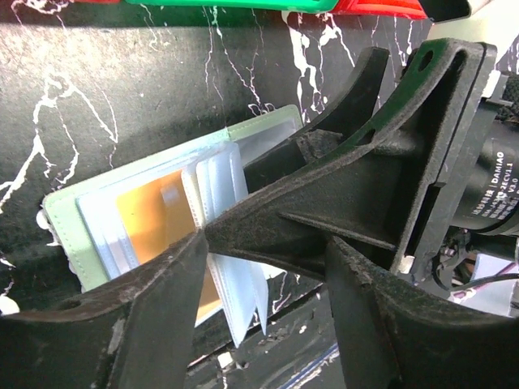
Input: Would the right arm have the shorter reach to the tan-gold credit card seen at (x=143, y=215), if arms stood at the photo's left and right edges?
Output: no
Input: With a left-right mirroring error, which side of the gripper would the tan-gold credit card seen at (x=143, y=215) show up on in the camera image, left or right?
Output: right
